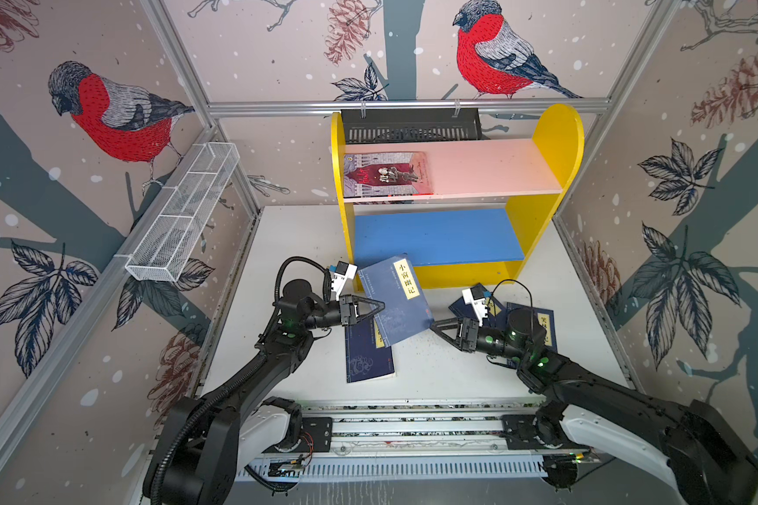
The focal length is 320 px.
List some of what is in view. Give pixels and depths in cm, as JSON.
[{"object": "red illustrated book", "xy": [366, 175], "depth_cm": 71.7}, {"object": "white wire mesh basket", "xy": [196, 187], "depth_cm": 85.4}]
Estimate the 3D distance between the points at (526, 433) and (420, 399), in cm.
25.4
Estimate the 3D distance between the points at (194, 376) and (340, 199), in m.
0.674
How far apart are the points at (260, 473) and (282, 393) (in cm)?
16.3
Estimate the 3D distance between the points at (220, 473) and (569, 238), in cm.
121.8
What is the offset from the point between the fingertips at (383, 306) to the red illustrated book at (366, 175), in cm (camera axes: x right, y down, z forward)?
-3.9, -30.1, -1.6
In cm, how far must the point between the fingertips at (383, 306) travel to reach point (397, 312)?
3.6
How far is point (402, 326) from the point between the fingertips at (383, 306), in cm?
6.2
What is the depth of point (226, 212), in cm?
109.8
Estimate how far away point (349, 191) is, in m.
0.688
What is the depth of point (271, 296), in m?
0.978
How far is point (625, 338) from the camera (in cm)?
92.0
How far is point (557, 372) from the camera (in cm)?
59.7
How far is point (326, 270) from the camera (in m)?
0.734
